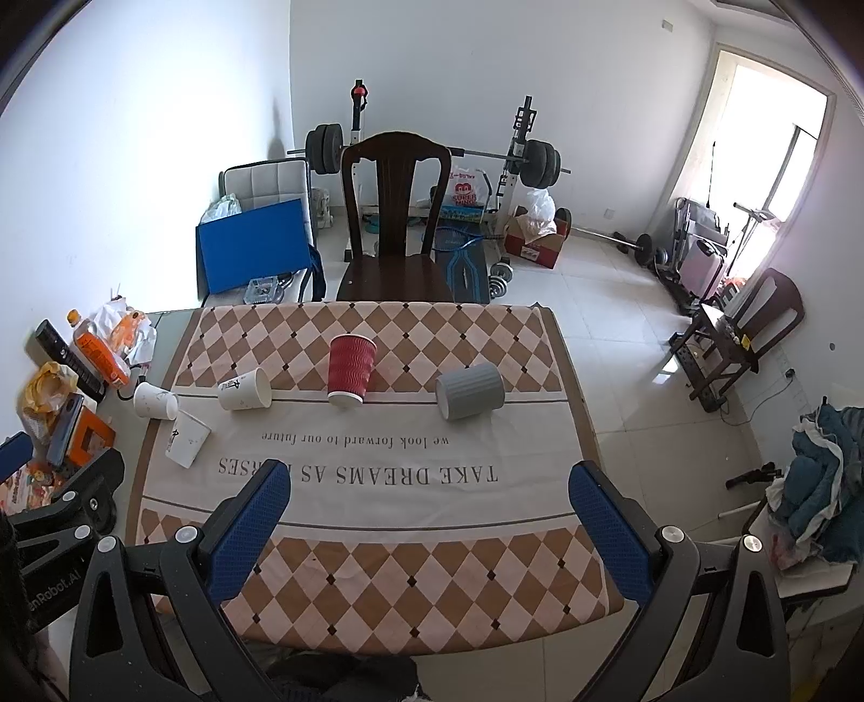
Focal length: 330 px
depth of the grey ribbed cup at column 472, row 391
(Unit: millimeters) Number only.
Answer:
538
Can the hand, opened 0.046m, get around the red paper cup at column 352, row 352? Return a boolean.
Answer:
false
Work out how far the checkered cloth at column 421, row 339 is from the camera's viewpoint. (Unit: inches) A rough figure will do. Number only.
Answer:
27
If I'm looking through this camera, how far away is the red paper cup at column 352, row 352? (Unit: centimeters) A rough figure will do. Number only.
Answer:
57
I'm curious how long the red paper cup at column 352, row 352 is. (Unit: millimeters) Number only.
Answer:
125
